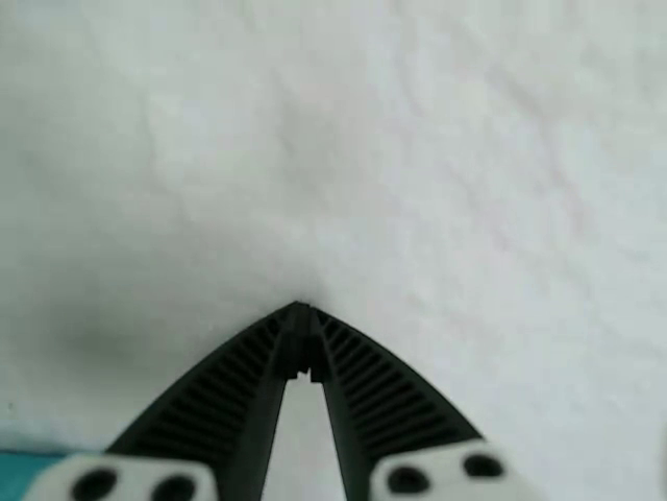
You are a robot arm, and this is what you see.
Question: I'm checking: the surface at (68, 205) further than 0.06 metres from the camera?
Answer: yes

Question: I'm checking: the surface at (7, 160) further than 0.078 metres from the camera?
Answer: yes

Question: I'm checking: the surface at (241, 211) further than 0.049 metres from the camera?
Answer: yes

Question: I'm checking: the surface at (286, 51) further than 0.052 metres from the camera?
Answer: yes

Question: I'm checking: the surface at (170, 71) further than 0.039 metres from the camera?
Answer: yes

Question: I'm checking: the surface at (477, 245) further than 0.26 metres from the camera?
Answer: no

